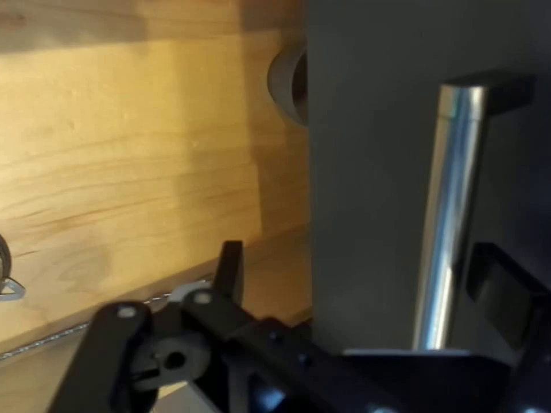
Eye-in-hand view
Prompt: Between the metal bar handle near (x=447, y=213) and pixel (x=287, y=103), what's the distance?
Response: Around 21.5cm.

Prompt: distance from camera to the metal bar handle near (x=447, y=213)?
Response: Estimated at 14.3cm.

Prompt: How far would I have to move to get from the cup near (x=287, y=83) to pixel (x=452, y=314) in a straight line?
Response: Around 21.7cm, point to point.

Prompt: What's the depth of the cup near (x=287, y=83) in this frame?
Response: Estimated at 32.2cm.

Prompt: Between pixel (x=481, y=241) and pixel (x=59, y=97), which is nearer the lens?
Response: Pixel (x=481, y=241).

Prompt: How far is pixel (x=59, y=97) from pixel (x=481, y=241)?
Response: Around 25.9cm.

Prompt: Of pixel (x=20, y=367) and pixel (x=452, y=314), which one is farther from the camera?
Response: It's pixel (x=20, y=367).

